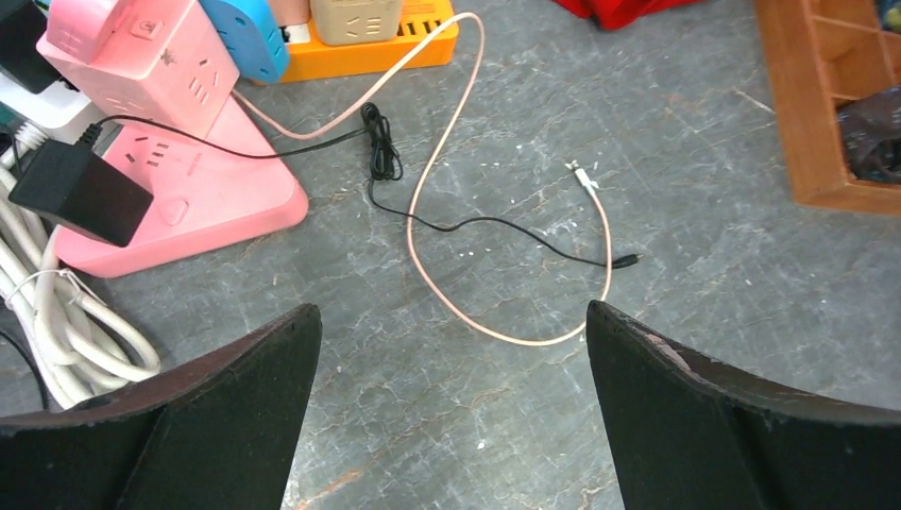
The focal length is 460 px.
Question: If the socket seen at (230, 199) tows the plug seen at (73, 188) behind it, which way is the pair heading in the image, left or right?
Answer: right

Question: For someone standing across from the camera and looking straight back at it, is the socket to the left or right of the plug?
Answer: left

